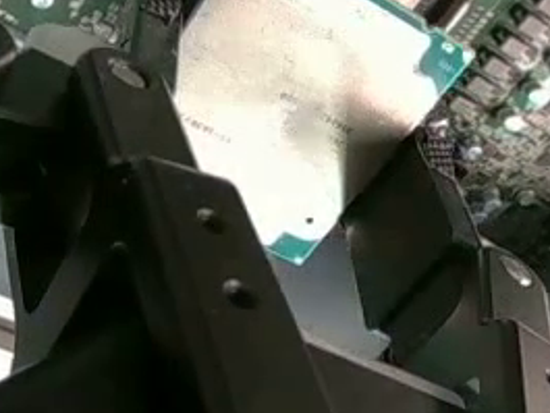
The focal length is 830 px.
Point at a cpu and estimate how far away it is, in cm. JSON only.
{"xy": [299, 52], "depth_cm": 14.6}
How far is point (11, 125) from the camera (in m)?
0.11
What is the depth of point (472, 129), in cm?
35.4
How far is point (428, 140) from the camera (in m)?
0.15
